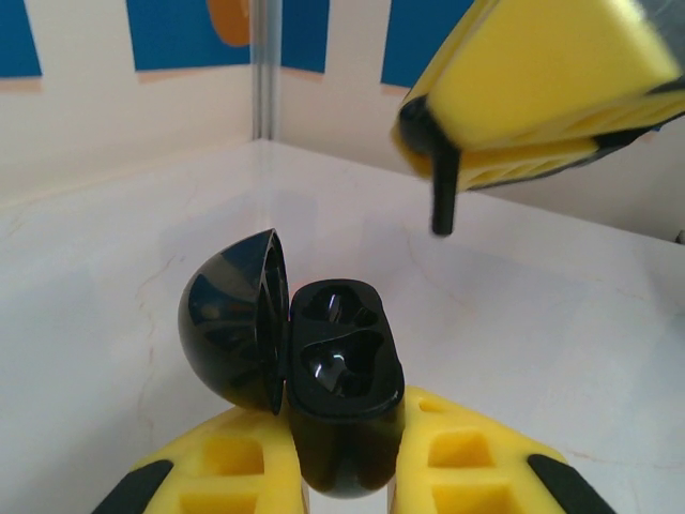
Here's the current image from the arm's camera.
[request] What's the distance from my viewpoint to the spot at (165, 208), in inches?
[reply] 19.7 inches
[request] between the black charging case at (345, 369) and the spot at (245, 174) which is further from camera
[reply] the spot at (245, 174)
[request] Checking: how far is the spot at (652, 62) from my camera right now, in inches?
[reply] 2.8 inches
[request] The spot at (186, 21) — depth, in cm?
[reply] 63.2 centimeters
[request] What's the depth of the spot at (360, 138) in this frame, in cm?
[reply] 77.3 centimeters
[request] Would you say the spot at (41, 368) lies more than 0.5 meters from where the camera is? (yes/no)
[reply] no
